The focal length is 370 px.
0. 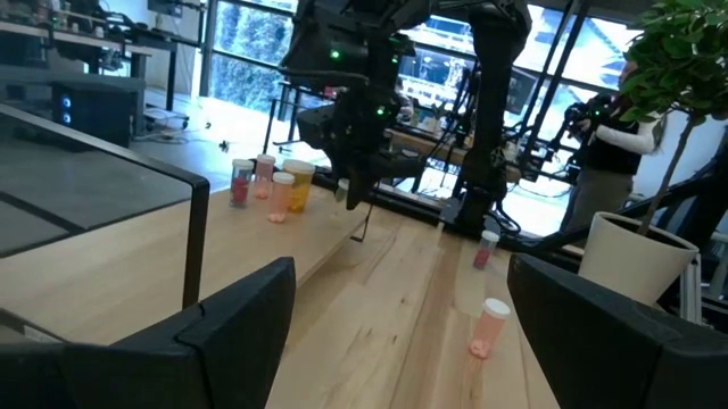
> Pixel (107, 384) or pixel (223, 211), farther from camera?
pixel (223, 211)
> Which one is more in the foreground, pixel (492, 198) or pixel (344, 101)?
pixel (344, 101)
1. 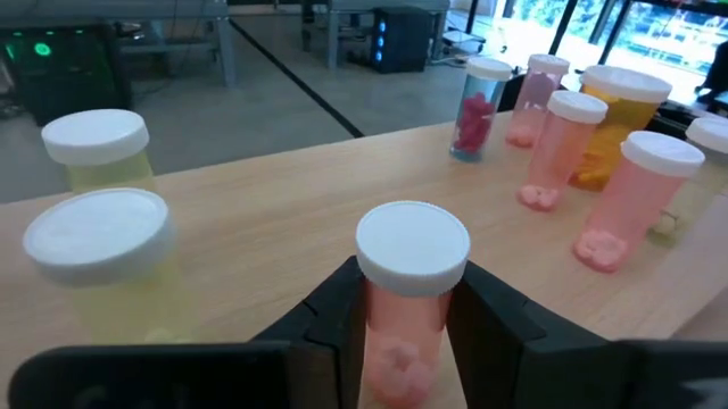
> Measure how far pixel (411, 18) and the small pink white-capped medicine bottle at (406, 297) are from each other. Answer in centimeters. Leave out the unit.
330
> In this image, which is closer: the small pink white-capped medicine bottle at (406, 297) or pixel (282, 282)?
small pink white-capped medicine bottle at (406, 297)
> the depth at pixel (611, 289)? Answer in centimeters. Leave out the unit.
16
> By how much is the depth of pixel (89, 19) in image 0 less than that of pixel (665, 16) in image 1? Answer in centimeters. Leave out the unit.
43
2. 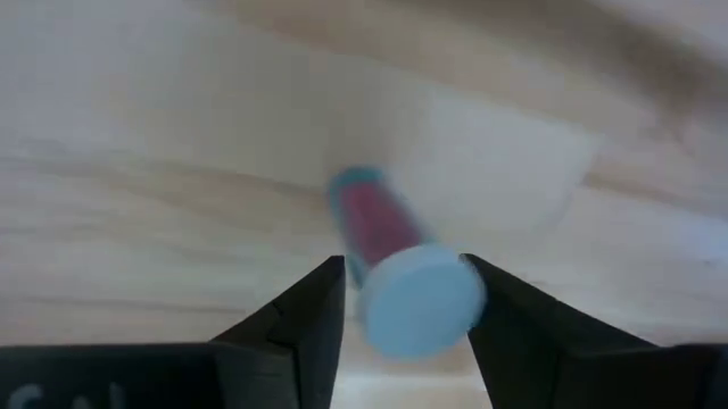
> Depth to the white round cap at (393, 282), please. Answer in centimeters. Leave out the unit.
7
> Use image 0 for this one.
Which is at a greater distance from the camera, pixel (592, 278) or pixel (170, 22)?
pixel (170, 22)
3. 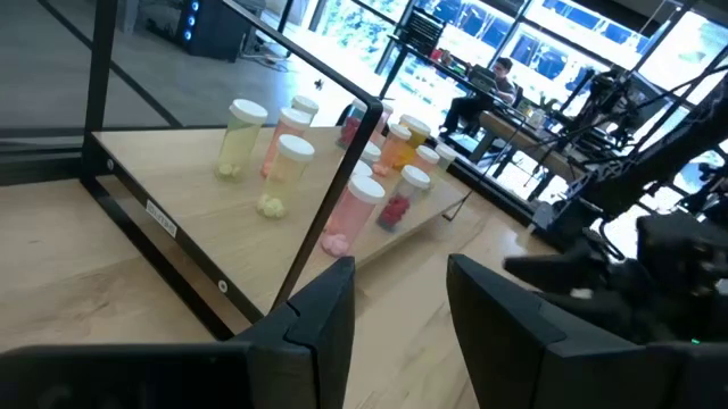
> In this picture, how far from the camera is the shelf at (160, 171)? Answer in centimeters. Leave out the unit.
27
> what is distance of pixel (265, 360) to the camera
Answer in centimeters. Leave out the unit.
4
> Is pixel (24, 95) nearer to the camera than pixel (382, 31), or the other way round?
pixel (24, 95)
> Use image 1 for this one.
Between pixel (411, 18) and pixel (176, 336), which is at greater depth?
pixel (411, 18)
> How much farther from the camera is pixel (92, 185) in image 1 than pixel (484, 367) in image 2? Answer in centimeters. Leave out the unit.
3
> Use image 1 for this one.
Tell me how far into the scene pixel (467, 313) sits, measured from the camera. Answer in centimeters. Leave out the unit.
8
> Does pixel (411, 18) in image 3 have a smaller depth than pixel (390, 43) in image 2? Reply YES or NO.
NO
